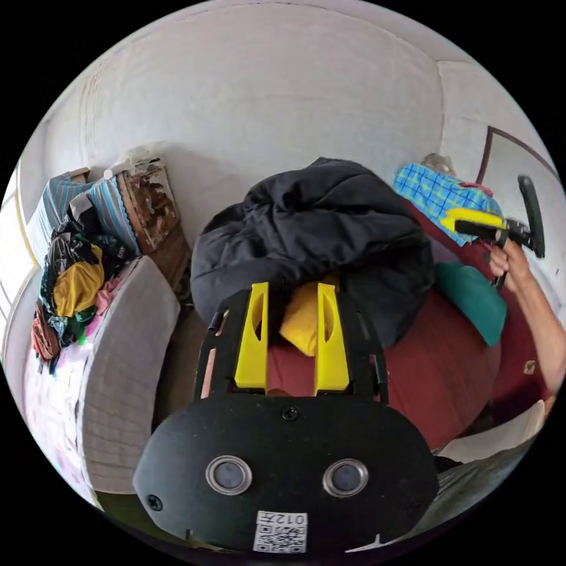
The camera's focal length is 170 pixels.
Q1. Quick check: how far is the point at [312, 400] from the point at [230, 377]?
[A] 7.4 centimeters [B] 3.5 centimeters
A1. [B]

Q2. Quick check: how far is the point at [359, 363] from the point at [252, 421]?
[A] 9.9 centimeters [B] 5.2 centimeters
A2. [B]

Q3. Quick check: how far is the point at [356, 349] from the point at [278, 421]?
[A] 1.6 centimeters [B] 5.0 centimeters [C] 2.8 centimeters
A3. [B]

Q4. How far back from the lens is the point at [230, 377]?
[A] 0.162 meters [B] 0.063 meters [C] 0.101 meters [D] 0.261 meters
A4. [B]

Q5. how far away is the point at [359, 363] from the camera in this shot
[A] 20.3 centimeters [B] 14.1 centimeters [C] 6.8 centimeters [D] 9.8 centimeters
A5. [C]

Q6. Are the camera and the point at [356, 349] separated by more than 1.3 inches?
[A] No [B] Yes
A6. [B]

